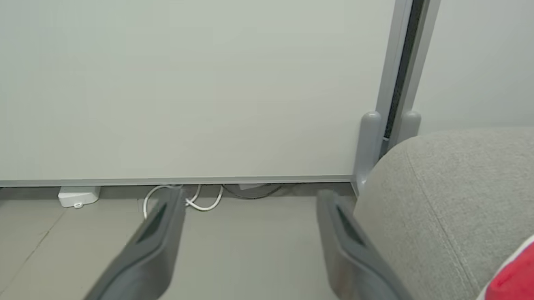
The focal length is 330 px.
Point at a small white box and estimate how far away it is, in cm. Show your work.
Position in the image: (76, 196)
Edge pixels: (58, 197), (98, 197)
Span in the image = 98 - 58 = 40 px
Real span ~ 9.8 cm
Distance from the camera = focal length * real span / span in the image = 330 * 9.8 / 40 = 80.9 cm
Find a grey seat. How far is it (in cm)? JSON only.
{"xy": [466, 189], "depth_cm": 30.9}
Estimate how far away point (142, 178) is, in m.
0.808
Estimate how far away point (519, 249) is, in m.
0.223
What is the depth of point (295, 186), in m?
0.889
